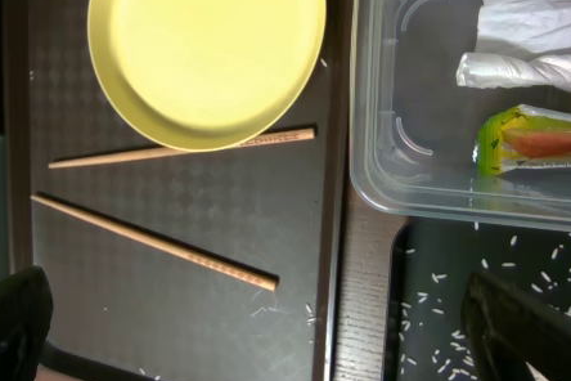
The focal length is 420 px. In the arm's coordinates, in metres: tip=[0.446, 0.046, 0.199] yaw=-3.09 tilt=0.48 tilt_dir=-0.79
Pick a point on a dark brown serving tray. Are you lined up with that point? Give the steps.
Dark brown serving tray: at (156, 317)
Going straight down, the gripper lands at: (349, 182)
Gap right in the image ≈ -0.158 m
Gap up in the image ≈ -0.125 m
Image right, in the arm's axes = (cos(yaw), sin(yaw)) = (cos(-3.09), sin(-3.09)) = (-0.999, -0.052)
Image up, in the arm's axes = (-sin(yaw), cos(yaw)) = (0.052, -0.999)
Move = gap right × image right + gap up × image up = -0.158 × (-0.999, -0.052) + (-0.125) × (0.052, -0.999) = (0.151, 0.133) m
Target = tip + move = (0.446, 0.046) + (0.151, 0.133) = (0.597, 0.179) m
Length of the move = √(0.151² + 0.133²) = 0.201 m
Lined up (within 0.02 m)? 0.201 ≥ 0.02, so no
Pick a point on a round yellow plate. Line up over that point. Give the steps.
Round yellow plate: at (207, 1)
Going straight down, the gripper lands at: (349, 182)
Gap right in the image ≈ -0.105 m
Gap up in the image ≈ 0.129 m
Image right, in the arm's axes = (cos(yaw), sin(yaw)) = (cos(-3.09), sin(-3.09)) = (-0.999, -0.052)
Image up, in the arm's axes = (-sin(yaw), cos(yaw)) = (0.052, -0.999)
Move = gap right × image right + gap up × image up = -0.105 × (-0.999, -0.052) + 0.129 × (0.052, -0.999) = (0.112, -0.123) m
Target = tip + move = (0.446, 0.046) + (0.112, -0.123) = (0.558, -0.077) m
Length of the move = √(0.112² + (-0.123)²) = 0.166 m
Lined up before moving (within 0.02 m)? 0.166 ≥ 0.02, so no
